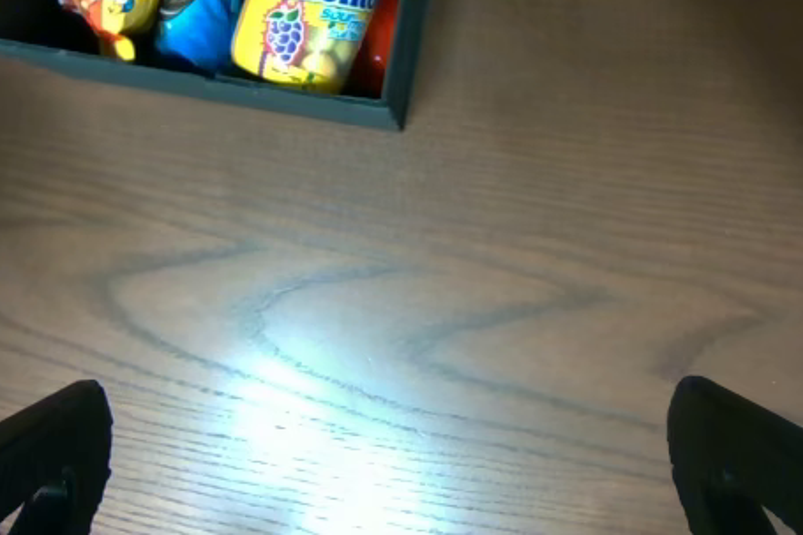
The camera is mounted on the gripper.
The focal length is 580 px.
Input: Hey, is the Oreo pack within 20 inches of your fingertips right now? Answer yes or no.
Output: Yes.
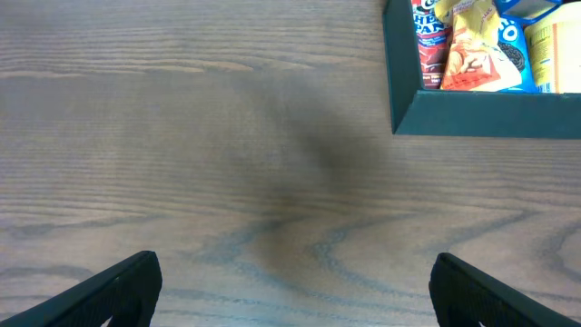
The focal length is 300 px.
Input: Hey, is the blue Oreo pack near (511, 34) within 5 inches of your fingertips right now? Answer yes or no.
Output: No.
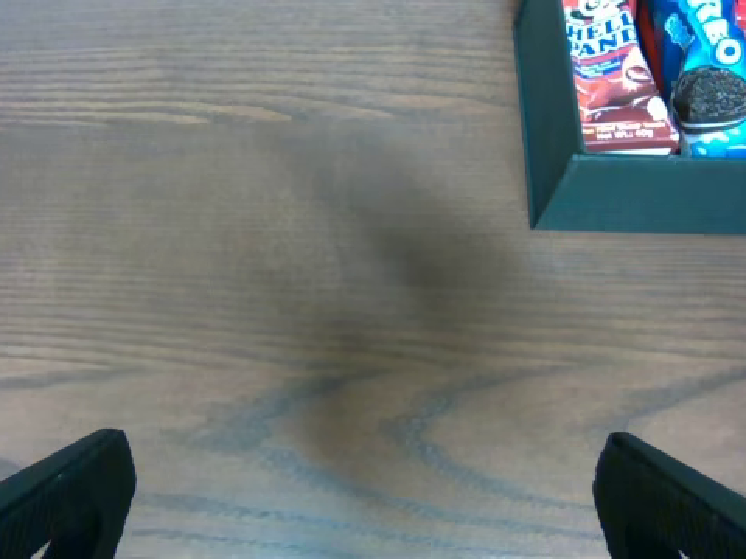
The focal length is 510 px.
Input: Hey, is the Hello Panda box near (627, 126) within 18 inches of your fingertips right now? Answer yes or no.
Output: Yes.
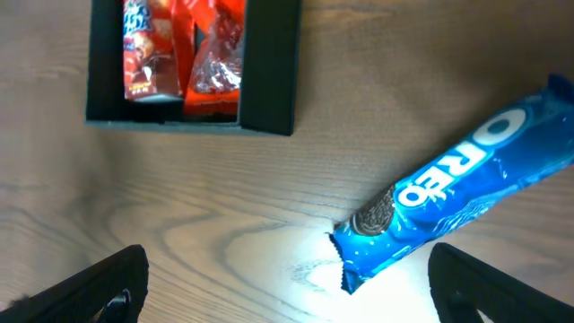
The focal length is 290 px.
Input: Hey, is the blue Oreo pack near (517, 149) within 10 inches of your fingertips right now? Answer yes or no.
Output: Yes.
